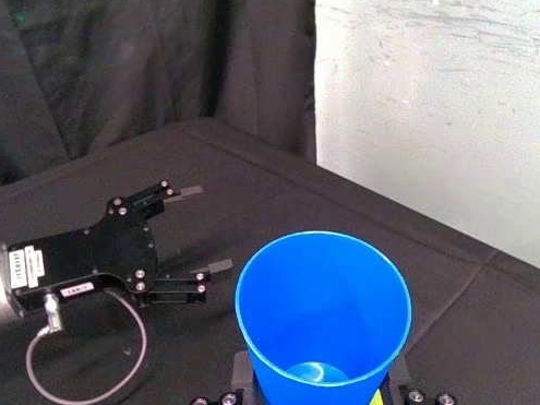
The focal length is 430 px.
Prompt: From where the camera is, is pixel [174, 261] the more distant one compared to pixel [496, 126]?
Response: No.

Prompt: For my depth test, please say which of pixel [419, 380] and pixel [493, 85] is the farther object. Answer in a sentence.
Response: Pixel [493, 85] is the farther one.

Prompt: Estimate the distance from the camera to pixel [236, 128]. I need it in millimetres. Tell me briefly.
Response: Depth: 778 mm.

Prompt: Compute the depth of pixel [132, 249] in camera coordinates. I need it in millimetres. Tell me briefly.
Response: Depth: 323 mm.

